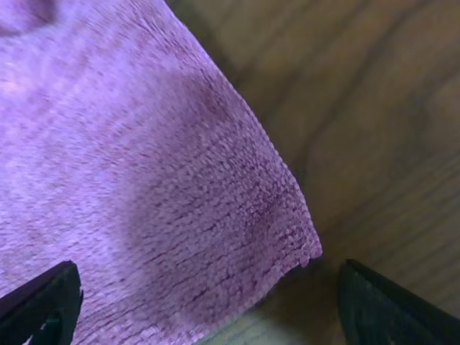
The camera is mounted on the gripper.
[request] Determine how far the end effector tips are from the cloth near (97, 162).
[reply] Around 68 mm
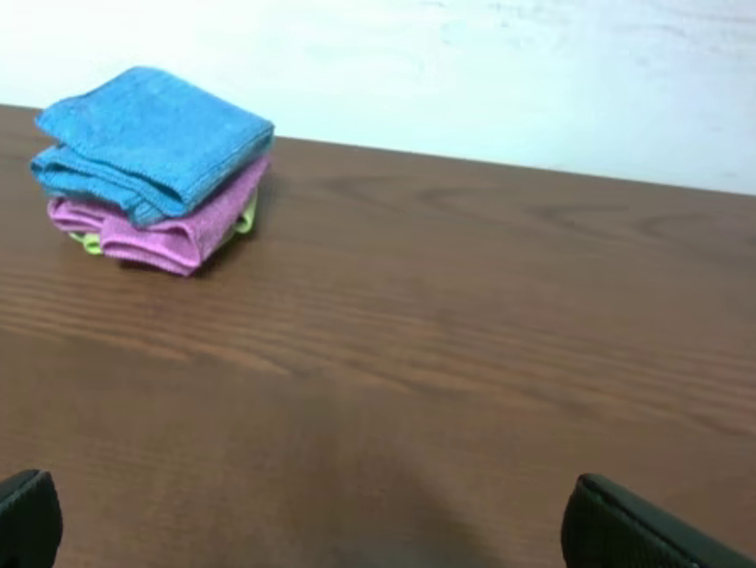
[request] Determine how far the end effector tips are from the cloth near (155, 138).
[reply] Around 334 mm
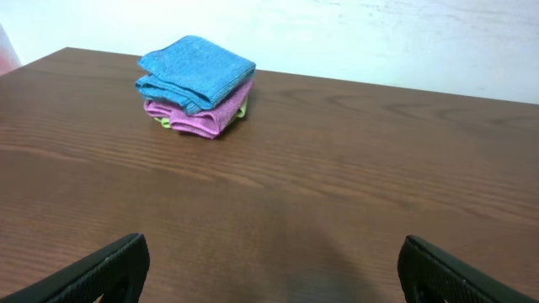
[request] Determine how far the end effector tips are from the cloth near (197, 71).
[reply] Around 334 mm
